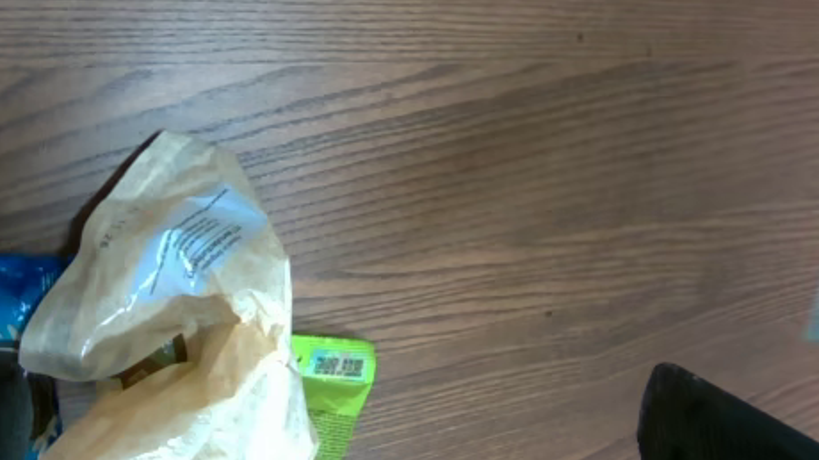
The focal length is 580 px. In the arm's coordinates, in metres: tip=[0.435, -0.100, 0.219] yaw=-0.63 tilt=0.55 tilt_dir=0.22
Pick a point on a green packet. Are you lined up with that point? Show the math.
Green packet: pixel (333, 359)
Where the gripper would land: (182, 253)
Error right in the picture ≈ 0.094 m
Error up in the picture ≈ -0.075 m
Picture right, in the arm's axes = (cos(yaw), sin(yaw)) = (cos(-0.63), sin(-0.63)) = (0.808, -0.589)
Picture up, in the arm's axes = (-sin(yaw), cos(yaw)) = (0.589, 0.808)
Move = error right × picture right + error up × picture up = 0.094 × (0.808, -0.589) + (-0.075) × (0.589, 0.808) = (0.032, -0.116) m
Target = tip + move = (0.435, -0.100) + (0.032, -0.116) = (0.467, -0.216) m
Distance to move = √(0.032² + (-0.116)²) = 0.120 m
Lined up (within 0.02 m)? 0.120 ≥ 0.02, so no
